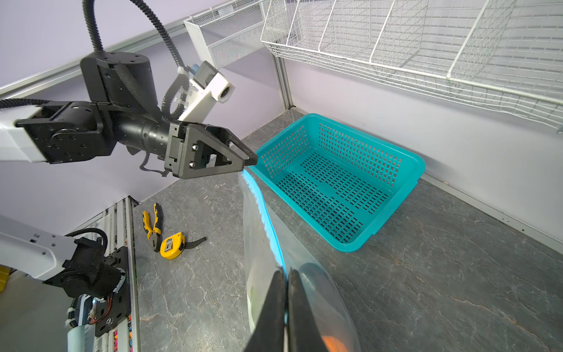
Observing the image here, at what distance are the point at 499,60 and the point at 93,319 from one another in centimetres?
91.2

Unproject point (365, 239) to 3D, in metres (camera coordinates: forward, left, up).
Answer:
(0.329, -0.134, -0.110)

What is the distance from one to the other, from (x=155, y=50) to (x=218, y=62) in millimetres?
204

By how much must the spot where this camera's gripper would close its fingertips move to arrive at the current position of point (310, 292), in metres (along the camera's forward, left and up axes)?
(0.016, -0.015, -0.014)

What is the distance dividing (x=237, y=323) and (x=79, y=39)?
2.371 ft

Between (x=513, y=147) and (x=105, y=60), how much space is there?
2.108ft

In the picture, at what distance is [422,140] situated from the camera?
48.9 cm

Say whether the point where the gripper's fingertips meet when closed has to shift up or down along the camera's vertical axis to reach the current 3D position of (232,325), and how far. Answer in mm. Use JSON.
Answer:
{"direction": "down", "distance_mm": 235}

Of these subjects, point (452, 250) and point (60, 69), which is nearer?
point (452, 250)

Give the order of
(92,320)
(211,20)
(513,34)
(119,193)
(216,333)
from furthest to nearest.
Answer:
(119,193) → (211,20) → (92,320) → (216,333) → (513,34)

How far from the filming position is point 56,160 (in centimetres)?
25.7

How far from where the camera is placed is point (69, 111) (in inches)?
10.28

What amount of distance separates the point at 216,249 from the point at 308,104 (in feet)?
1.969

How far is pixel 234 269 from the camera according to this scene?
0.456 m

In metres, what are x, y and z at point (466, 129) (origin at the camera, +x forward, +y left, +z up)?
(0.402, -0.370, 0.076)

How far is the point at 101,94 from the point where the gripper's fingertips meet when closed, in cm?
31.1

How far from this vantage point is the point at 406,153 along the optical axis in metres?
0.424

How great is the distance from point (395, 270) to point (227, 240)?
38.4cm

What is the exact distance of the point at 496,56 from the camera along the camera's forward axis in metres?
0.308

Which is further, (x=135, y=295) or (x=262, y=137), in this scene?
(x=262, y=137)

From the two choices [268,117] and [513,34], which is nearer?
[513,34]

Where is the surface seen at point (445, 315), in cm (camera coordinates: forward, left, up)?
(32.4, -26.3, -22.6)

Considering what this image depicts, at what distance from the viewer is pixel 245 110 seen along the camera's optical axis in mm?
813

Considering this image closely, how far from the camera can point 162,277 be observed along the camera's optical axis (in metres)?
0.484

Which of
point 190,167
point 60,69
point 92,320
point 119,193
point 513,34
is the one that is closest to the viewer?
point 190,167

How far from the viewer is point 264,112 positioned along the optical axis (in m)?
0.867

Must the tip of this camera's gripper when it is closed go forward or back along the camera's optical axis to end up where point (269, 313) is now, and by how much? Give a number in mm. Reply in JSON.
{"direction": "back", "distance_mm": 28}
